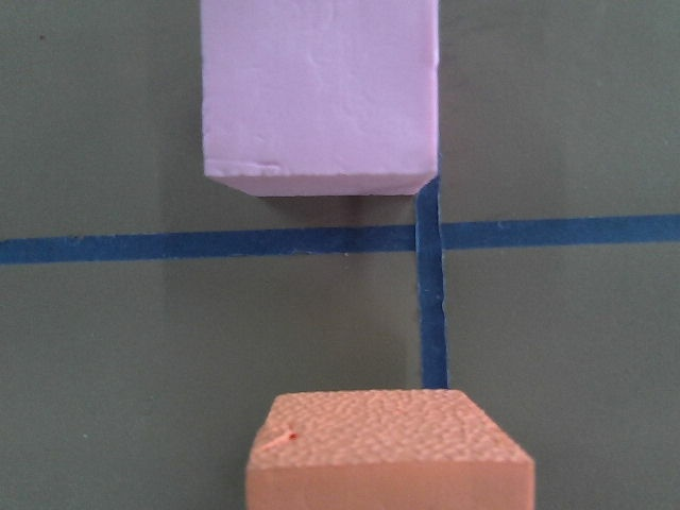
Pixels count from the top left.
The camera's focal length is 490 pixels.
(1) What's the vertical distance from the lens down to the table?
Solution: The camera is at 19cm.
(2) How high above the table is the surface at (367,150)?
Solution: Its height is 6cm.
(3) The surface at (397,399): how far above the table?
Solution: It's 5cm up.
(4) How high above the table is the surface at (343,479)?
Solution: Its height is 8cm.
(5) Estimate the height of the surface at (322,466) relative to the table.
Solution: It's 8cm up.
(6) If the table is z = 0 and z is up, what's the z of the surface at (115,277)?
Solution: Its height is 0cm.
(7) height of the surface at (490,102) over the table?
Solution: It's 0cm up.
